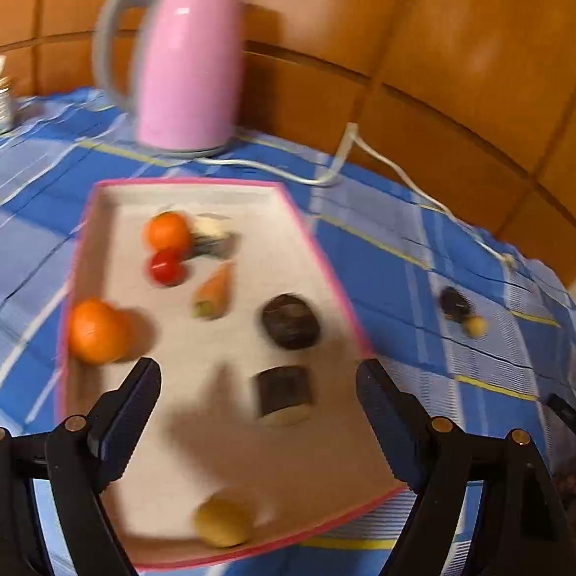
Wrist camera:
**Would tapping the glossy tomato at pixel (165, 267) from the right move it closer to the middle of the image?**
No

**Approaching the dark lumpy round fruit at pixel (288, 321) to sweep it apart from the smooth pink kettle: come at it from the right or left, in camera terms?**
Left

**If a pan meant to centre the smooth pink kettle went the wrong way, which edge of the view would the smooth pink kettle drift toward, right or left?**
Left

**Compared with the glossy tomato at pixel (165, 267), which side edge of the frame is the dark lumpy round fruit at pixel (288, 321) farther from, left or right?**
Left

